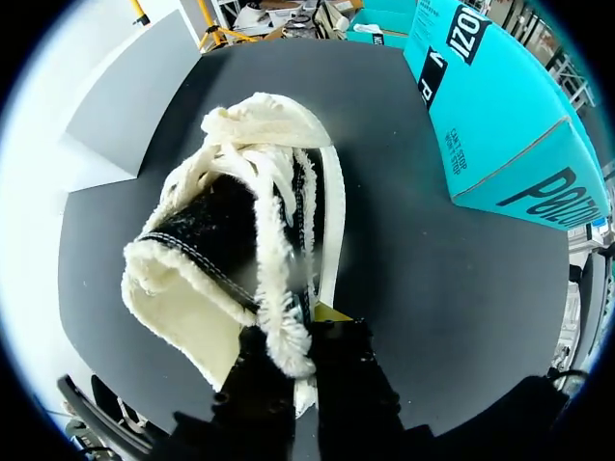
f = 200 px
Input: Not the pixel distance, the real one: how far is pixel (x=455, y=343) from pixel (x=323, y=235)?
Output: About 17.6 cm
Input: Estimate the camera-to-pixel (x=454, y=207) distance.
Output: About 16.6 cm
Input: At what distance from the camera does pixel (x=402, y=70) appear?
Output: About 20.8 cm
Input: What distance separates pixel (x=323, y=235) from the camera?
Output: About 13.6 cm
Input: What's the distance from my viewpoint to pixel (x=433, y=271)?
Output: About 15.6 cm
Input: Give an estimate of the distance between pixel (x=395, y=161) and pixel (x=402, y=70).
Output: About 18.1 cm
